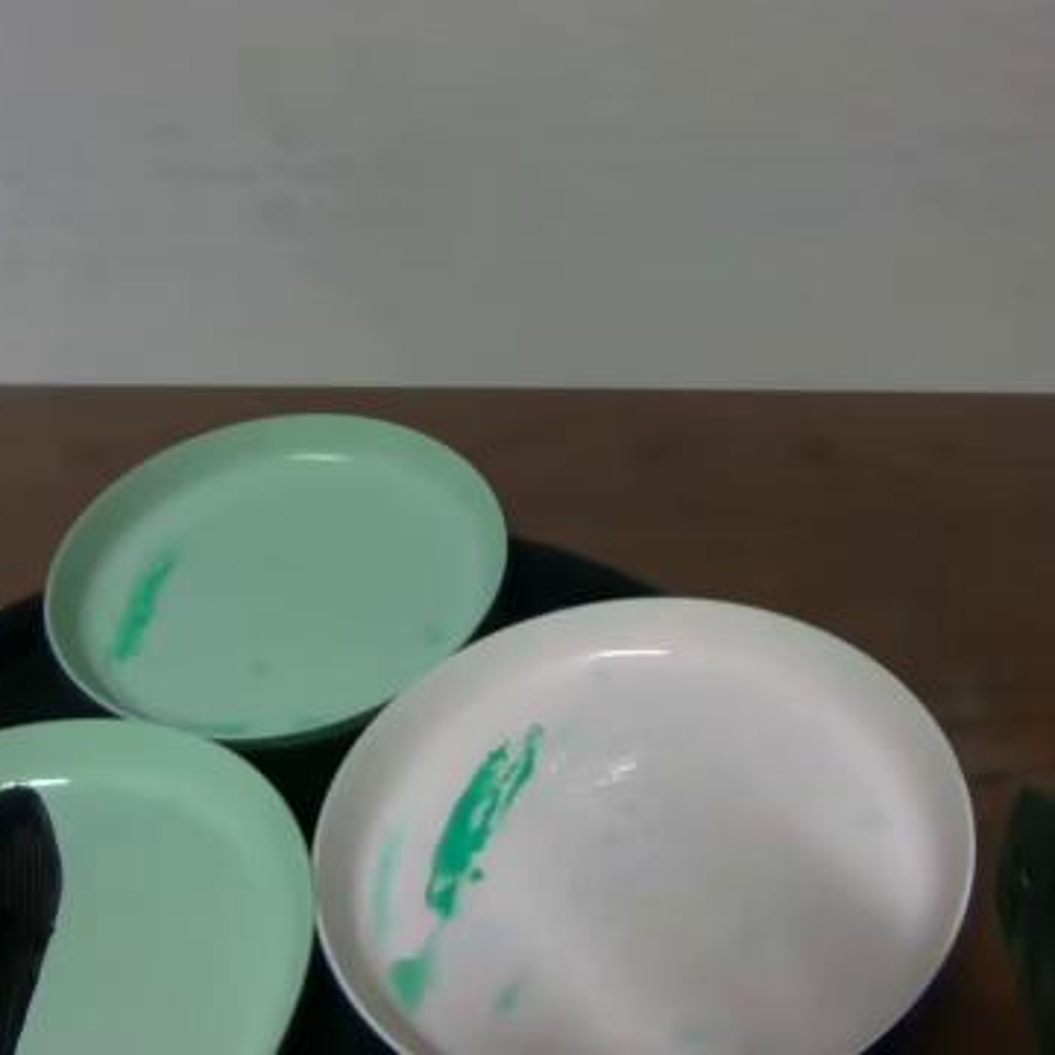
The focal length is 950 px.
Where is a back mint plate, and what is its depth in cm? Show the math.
Pixel: (279, 572)
Endpoints: (46, 598), (505, 565)
Size in the image = √((505 − 46)² + (598 − 565)²) = 460 px
True size ≈ 18.1 cm
Distance = focal length × true size / size in the image = 950 × 18.1 / 460 = 37.4 cm
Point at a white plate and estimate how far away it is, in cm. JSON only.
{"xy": [643, 827], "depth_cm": 29.0}
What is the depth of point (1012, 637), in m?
0.380
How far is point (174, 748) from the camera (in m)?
0.313
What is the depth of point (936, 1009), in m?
0.251
